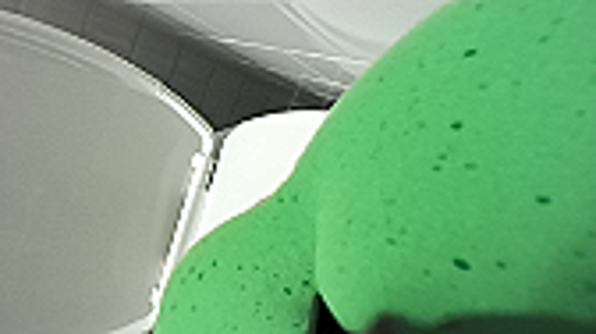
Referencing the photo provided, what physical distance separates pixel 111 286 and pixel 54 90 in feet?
0.779

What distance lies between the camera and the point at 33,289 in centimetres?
34.6

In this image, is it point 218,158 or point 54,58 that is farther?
point 218,158

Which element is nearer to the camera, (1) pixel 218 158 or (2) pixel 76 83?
(2) pixel 76 83

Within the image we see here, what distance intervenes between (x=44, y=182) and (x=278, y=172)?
257mm

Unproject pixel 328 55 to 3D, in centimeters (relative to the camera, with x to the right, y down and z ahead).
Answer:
(3.1, -9.2, 24.8)

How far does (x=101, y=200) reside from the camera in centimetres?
36.7

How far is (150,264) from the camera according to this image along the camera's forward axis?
403 millimetres

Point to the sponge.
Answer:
[427, 179]

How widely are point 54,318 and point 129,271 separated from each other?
0.088 meters

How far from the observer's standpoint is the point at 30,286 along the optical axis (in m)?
0.343

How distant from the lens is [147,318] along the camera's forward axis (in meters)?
0.410

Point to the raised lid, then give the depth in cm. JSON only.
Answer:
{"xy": [90, 179], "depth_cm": 35.8}

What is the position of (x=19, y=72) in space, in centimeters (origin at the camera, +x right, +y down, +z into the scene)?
(-26.8, -9.6, 30.5)

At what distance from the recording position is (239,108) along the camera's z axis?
2.580 feet

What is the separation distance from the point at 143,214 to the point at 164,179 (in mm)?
52

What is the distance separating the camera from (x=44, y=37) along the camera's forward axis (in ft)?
0.994

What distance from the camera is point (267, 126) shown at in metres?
0.340
